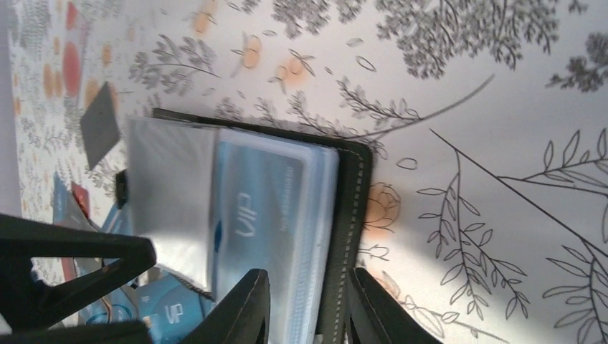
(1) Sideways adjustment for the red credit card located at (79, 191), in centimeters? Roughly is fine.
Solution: 25 cm to the left or so.
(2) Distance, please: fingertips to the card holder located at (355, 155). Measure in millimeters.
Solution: I estimate 47 mm.
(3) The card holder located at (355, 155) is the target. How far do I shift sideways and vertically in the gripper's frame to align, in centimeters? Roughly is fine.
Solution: Move the gripper 2 cm to the right and 3 cm up.
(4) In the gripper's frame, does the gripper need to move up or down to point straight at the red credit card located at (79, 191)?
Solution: You'd move down.
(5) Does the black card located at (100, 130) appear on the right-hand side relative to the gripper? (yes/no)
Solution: No.
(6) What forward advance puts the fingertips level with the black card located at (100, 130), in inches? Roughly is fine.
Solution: Approximately 7 in.
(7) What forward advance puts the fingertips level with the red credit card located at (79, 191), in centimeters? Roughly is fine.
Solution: 21 cm or so.
